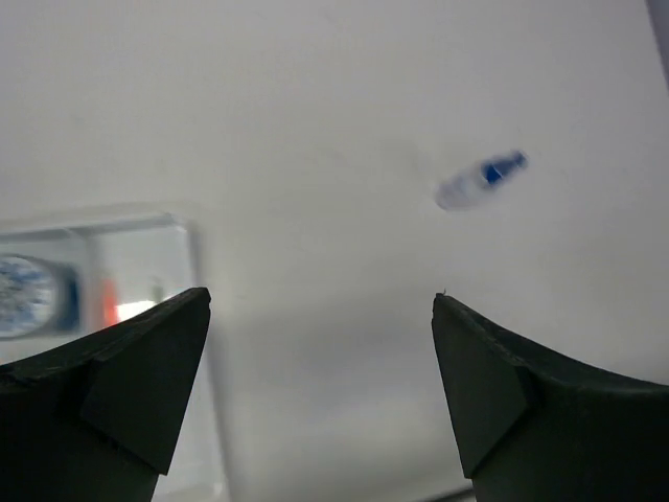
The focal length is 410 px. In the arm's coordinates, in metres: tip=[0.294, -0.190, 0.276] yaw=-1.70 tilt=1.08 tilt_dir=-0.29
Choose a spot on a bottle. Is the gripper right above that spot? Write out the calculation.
Bottle: at (480, 180)
Going straight down, the gripper lands at: (251, 315)
Offset right in the image ~ 0.210 m
Offset up in the image ~ 0.133 m
Image right, in the arm's axes = (cos(yaw), sin(yaw)) = (cos(-1.70), sin(-1.70)) = (-0.129, -0.992)
Image up, in the arm's axes = (-sin(yaw), cos(yaw)) = (0.992, -0.129)
Move = offset right * image right + offset up * image up = 0.210 * (-0.129, -0.992) + 0.133 * (0.992, -0.129) = (0.105, -0.225) m
Goal = tip + move = (0.294, -0.190) + (0.105, -0.225) = (0.399, -0.415) m
Length of the move = sqrt(0.105**2 + (-0.225)**2) = 0.248 m
Lined up (within 0.02 m)? 0.248 >= 0.02, so no
